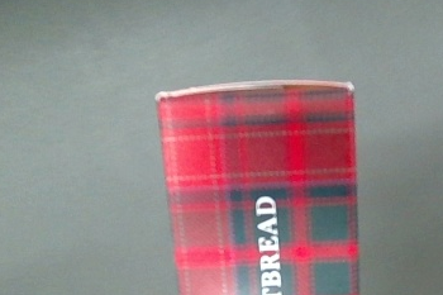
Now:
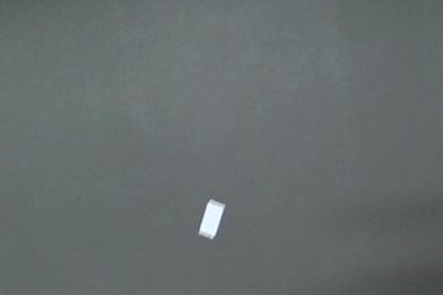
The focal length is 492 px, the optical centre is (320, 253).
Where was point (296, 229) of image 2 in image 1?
hidden
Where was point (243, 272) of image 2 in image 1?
out of view
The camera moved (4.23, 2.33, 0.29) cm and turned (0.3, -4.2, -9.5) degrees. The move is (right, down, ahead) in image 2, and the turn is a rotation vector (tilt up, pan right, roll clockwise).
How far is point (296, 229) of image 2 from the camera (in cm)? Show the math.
Match in image 1: hidden, so can't triangulate
Depth ≈ 52.9 cm
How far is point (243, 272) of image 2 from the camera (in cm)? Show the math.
Match in image 1: out of view, so can't triangulate
Depth ≈ 54.6 cm
